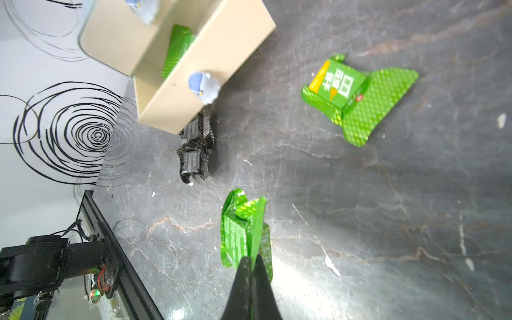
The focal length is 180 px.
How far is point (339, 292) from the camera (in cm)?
15.0
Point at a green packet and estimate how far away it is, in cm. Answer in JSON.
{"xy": [354, 97], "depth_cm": 16.2}
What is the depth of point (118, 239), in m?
0.409
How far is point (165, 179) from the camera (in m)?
0.341
